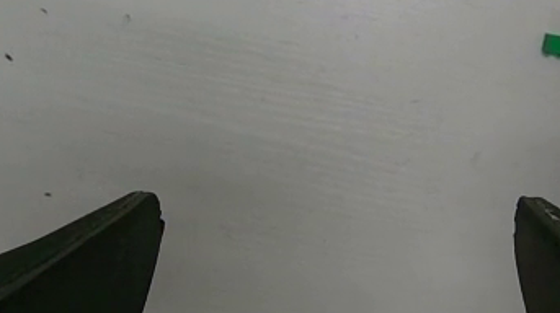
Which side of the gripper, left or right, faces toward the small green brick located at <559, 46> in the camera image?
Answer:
right
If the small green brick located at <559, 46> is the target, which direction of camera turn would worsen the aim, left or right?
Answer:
left
